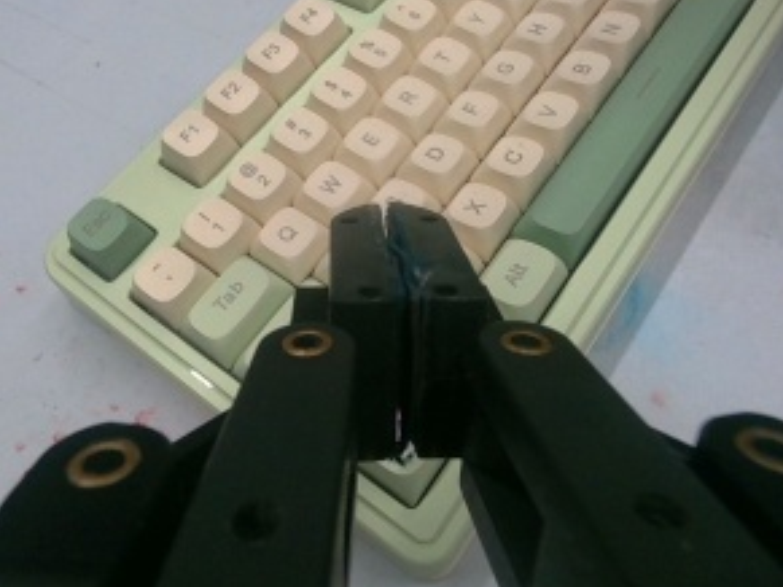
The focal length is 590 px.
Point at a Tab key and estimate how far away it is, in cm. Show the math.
Location: (230, 294)
Opposite edges: (202, 350), (266, 271)
Span in the image = √((266 − 202)² + (350 − 271)²) = 102 px
Actual span ≈ 2.6 cm
Depth = focal length × actual span / span in the image = 590 × 2.6 / 102 = 15.0 cm
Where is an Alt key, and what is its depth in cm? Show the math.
Location: (520, 267)
Opposite edges: (495, 262), (551, 299)
Span in the image = √((551 − 495)² + (299 − 262)²) = 67 px
Actual span ≈ 1.6 cm
Depth = focal length × actual span / span in the image = 590 × 1.6 / 67 = 14.1 cm
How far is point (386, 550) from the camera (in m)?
0.128
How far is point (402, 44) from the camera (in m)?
0.181
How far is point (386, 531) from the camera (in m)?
0.127
